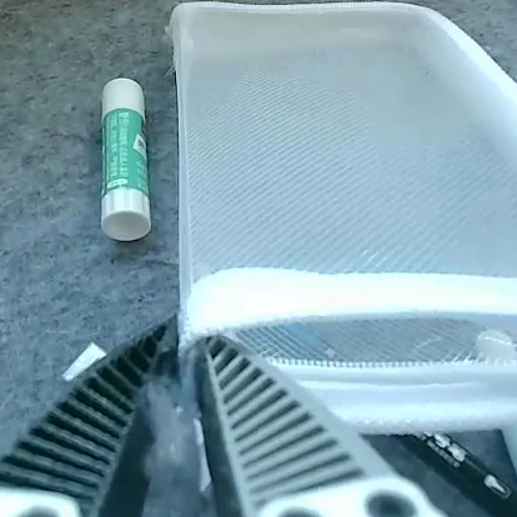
To fit around the glue stick located at column 125, row 190, the fingers should spread 0.018 m.
